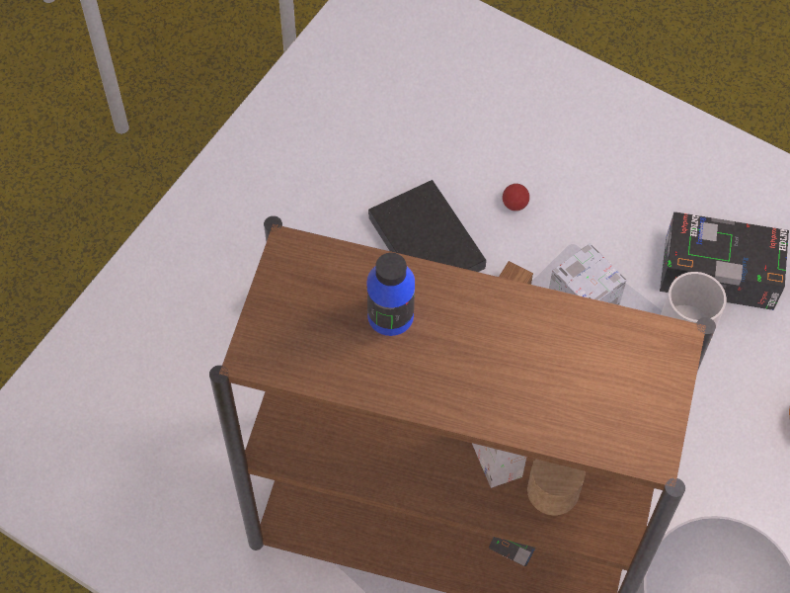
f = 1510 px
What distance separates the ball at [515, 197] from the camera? roughly 216 cm
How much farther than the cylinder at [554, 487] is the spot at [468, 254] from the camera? roughly 48 cm
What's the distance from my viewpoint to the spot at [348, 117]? roughly 227 cm
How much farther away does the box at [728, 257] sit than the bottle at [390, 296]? roughly 61 cm
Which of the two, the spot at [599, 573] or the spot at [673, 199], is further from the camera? the spot at [673, 199]
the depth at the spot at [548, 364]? roughly 152 cm
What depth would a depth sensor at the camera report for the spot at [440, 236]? roughly 214 cm
